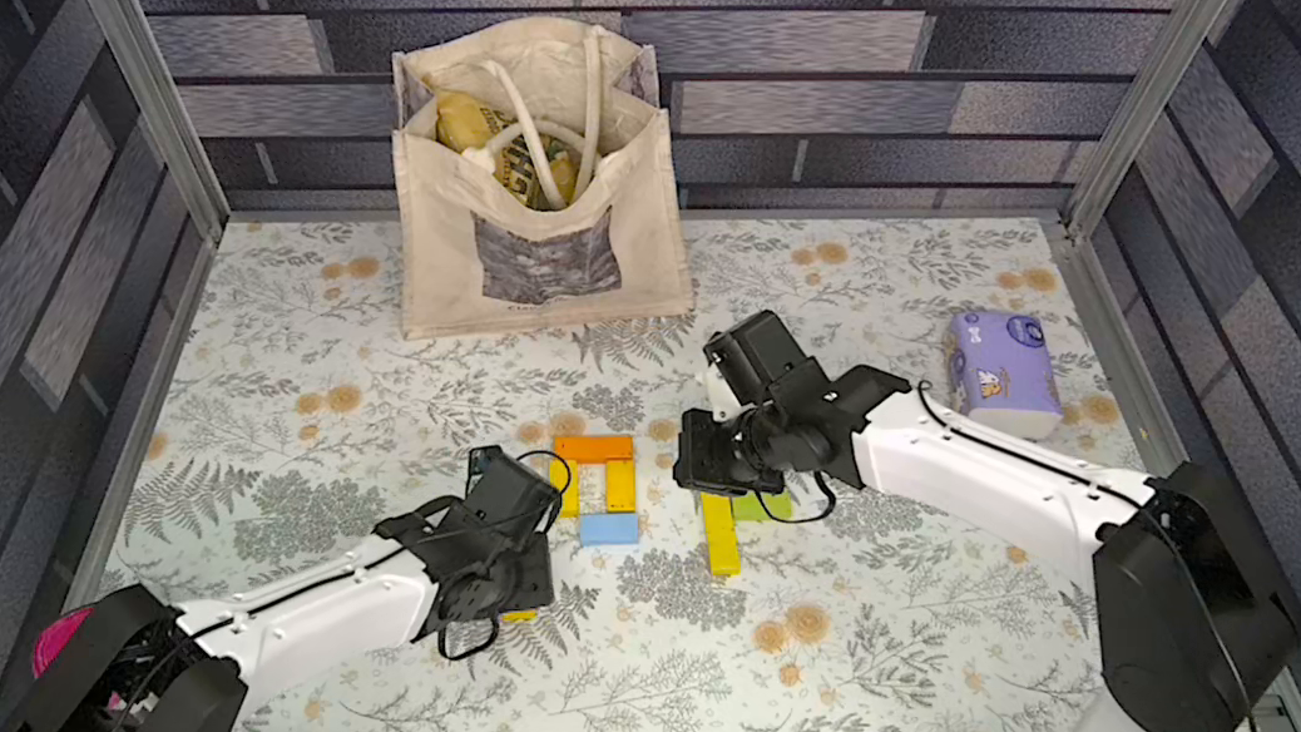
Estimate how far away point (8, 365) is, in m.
0.846
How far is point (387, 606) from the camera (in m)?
0.585
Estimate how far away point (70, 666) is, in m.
0.454
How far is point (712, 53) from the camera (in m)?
1.094
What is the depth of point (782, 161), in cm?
122.0
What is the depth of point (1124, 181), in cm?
119.4
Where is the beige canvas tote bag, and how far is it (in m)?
(538, 169), 0.975 m
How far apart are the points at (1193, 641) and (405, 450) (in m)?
0.758
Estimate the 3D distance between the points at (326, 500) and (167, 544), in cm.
16.3
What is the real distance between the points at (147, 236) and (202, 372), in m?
0.186
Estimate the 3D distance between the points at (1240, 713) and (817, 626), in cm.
44.6
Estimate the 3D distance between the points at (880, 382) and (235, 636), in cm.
45.1
